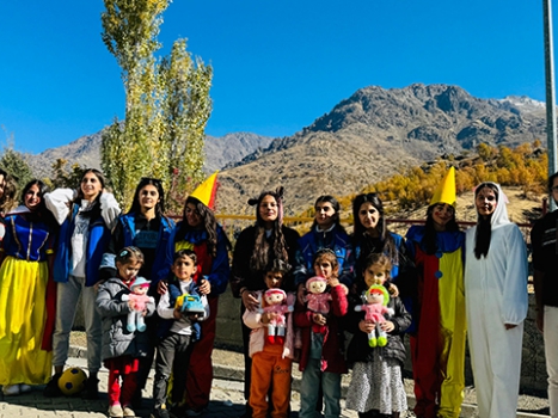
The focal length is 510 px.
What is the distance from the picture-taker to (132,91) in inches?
672

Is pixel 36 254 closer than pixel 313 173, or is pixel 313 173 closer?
pixel 36 254

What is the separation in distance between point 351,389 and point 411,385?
7.97 feet

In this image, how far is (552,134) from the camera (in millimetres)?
6554

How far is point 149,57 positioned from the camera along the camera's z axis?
17.5 meters

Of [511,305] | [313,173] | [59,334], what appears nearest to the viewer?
[511,305]

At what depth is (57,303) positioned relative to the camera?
4.88 meters

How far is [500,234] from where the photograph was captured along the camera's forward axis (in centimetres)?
421

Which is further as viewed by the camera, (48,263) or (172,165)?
(172,165)

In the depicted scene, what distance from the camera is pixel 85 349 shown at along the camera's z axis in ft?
23.2

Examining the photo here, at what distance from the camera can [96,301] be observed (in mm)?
4484

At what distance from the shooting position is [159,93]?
1801cm

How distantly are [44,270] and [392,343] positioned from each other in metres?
3.33

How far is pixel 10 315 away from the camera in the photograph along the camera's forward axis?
4813 millimetres

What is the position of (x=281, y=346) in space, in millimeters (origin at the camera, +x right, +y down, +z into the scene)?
(20, 1140, 4238)

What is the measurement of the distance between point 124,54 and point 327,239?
1474 centimetres

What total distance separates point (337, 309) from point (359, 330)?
0.23m

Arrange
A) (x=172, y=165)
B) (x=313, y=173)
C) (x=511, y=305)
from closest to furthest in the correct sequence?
(x=511, y=305)
(x=172, y=165)
(x=313, y=173)

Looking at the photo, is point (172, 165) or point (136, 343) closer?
point (136, 343)

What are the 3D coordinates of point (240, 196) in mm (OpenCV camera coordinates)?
(-4649, -1525, 62452)

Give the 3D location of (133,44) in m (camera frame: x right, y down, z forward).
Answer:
(-4.86, -5.48, 17.16)

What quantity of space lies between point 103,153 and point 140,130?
146 centimetres

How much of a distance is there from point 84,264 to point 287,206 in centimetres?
4597
